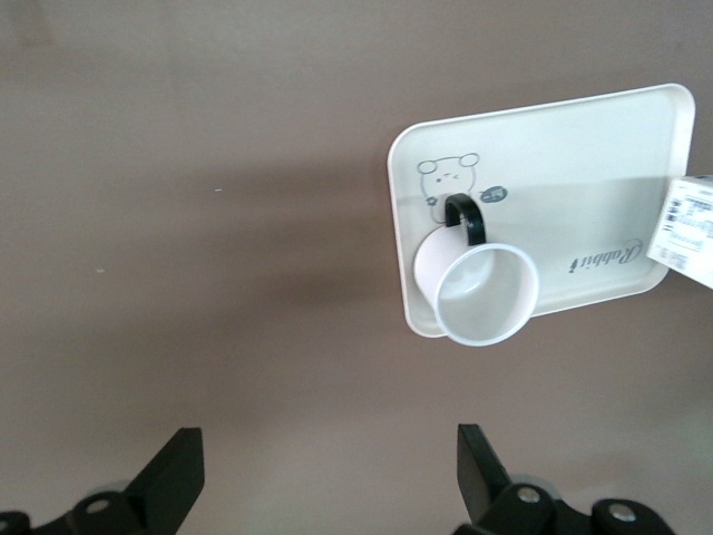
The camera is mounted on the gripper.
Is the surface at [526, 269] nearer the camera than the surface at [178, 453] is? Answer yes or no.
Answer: No.
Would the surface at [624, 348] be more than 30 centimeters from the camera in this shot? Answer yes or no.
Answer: Yes.
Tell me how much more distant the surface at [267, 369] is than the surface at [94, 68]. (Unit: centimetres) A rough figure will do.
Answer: About 12 centimeters.
